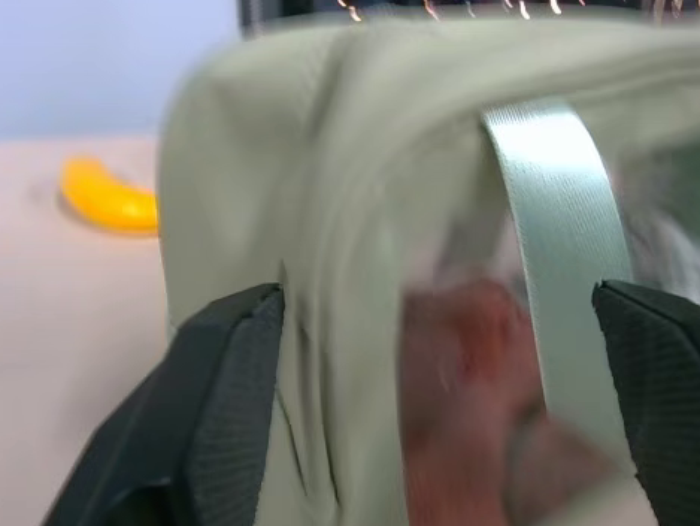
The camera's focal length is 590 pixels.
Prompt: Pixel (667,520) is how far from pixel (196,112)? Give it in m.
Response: 0.125 m.

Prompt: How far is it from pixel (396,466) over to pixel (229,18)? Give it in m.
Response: 0.817 m.

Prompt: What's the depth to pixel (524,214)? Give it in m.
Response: 0.118 m.

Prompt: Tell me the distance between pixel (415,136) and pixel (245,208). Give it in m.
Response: 0.048 m.

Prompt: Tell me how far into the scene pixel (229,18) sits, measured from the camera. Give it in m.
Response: 0.826 m.

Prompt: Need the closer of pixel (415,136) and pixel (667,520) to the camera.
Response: Pixel (667,520).

